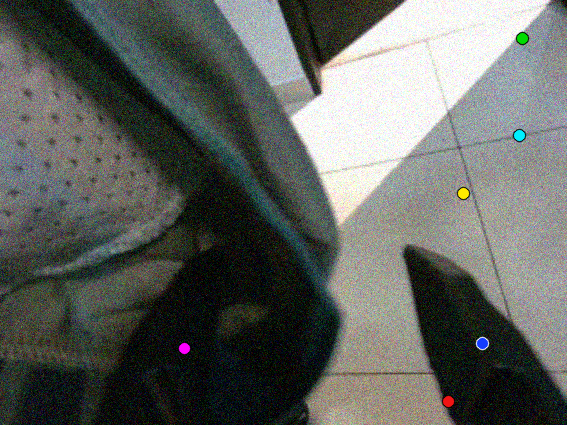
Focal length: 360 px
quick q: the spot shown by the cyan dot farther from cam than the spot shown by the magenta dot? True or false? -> true
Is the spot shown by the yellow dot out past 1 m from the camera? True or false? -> false
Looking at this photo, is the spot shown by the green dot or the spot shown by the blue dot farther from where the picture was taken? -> Of the pair the spot shown by the green dot and the spot shown by the blue dot, the one farther out is the spot shown by the green dot.
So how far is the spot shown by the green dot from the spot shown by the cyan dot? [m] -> The 3D distance between the spot shown by the green dot and the spot shown by the cyan dot comes to 0.308 m.
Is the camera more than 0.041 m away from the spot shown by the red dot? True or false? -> true
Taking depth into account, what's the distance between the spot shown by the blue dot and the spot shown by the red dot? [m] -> distance from the spot shown by the blue dot to the spot shown by the red dot is roughly 0.020 m
